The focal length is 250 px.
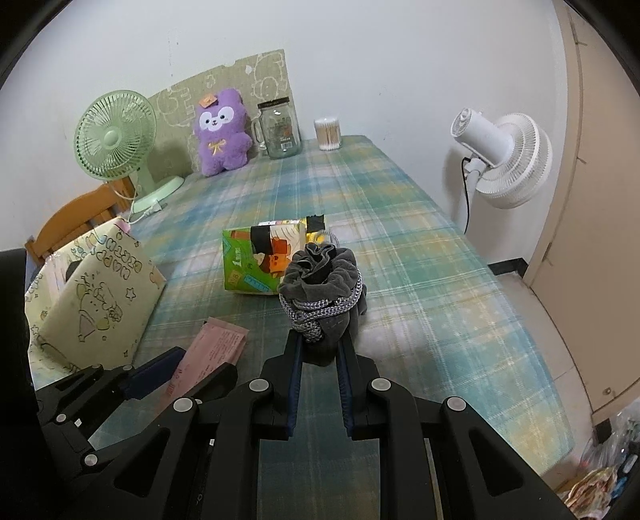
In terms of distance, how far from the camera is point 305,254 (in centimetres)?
12.5

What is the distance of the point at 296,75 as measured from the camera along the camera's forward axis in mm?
472

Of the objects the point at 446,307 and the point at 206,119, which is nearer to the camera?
the point at 446,307

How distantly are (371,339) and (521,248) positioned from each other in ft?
4.16

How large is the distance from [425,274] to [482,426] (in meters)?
0.16

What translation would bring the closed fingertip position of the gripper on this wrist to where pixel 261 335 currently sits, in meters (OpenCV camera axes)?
(-0.045, 0.009, 0.055)

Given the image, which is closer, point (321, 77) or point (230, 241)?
point (230, 241)

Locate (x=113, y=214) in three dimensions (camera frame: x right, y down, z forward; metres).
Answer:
(-0.735, -0.220, 0.635)

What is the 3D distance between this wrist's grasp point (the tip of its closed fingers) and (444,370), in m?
0.09

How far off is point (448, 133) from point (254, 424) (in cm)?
81.9

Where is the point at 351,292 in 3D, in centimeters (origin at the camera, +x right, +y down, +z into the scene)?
(1.5, 0.7, 11.2)

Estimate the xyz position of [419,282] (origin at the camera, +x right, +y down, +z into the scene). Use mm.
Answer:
(85, 5, 195)

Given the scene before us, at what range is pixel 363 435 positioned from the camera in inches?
2.61

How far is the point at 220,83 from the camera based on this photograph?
1.505 ft

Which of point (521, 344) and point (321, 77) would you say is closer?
point (521, 344)

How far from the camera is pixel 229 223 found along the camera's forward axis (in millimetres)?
324

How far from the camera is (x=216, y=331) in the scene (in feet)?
0.54

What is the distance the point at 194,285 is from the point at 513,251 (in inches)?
52.07

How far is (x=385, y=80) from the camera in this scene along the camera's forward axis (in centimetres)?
48.3

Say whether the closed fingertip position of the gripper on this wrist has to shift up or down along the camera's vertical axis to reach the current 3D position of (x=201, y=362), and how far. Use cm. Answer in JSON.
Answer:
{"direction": "down", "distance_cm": 2.2}

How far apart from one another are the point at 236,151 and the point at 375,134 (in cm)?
37.5

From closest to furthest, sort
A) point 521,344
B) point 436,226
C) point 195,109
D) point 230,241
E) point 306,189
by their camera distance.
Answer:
point 521,344
point 230,241
point 436,226
point 306,189
point 195,109

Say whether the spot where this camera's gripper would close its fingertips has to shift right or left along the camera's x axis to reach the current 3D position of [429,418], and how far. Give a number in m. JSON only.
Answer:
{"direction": "right", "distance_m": 0.035}

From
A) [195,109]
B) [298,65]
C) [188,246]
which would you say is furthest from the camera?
[195,109]

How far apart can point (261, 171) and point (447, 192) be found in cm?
61.4

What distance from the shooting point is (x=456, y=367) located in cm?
13.7

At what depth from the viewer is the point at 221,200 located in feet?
1.30
